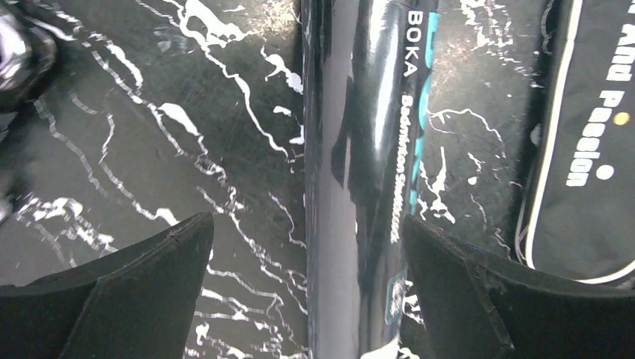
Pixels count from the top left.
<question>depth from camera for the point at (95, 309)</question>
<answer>70 mm from the camera.</answer>
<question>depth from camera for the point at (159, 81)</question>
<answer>194 mm from the camera.</answer>
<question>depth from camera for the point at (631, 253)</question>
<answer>256 mm from the camera.</answer>
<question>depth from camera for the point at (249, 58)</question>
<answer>194 mm from the camera.</answer>
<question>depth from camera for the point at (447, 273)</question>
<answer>101 mm from the camera.</answer>
